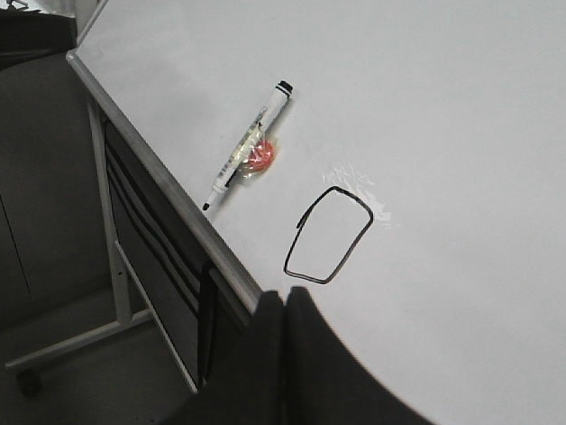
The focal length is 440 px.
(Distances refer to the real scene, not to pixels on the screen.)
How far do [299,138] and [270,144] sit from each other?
2.9cm

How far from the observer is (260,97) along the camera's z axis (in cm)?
42.2

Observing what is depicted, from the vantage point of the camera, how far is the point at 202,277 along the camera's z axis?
0.52 meters

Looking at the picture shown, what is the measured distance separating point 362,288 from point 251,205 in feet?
0.44

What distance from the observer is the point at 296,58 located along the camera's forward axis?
15.94 inches

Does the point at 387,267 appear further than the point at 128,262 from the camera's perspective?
No

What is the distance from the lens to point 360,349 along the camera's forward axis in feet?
0.99

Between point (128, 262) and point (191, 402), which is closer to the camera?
point (191, 402)

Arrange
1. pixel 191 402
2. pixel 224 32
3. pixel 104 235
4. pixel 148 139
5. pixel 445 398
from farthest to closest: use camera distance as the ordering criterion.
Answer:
1. pixel 104 235
2. pixel 148 139
3. pixel 224 32
4. pixel 445 398
5. pixel 191 402

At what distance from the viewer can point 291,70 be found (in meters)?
0.41

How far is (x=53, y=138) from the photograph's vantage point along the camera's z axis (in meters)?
0.96

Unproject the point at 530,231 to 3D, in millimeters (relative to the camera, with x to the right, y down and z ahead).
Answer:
(144, 11, 258)

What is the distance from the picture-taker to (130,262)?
91.5cm

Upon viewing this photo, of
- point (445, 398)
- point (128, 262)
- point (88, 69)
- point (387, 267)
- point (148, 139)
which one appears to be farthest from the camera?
point (128, 262)

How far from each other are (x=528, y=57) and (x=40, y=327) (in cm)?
136.9

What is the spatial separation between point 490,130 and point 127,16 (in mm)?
538

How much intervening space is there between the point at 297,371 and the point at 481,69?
0.933ft

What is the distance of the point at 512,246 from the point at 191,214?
0.28 metres

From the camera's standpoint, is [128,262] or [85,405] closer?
[128,262]

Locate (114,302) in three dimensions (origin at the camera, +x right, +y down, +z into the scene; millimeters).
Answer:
(-477, 255, 1271)

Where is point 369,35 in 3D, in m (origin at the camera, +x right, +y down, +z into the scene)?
(0.071, -0.146, 0.362)

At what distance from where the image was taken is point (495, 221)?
0.886 feet

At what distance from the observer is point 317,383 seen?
7.2cm
